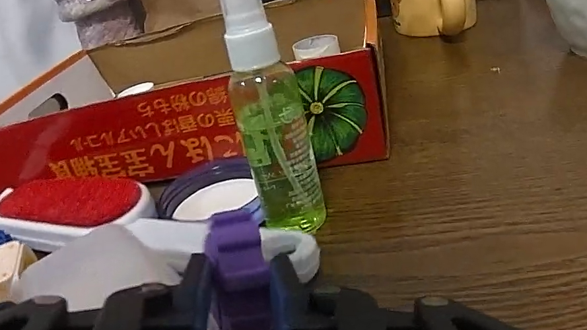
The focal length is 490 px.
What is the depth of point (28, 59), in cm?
97.7
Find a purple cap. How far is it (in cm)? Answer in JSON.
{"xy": [232, 241], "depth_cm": 14.1}
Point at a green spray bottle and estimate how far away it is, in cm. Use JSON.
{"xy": [265, 96], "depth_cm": 21.8}
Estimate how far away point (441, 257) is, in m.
0.202
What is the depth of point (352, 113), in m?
0.281
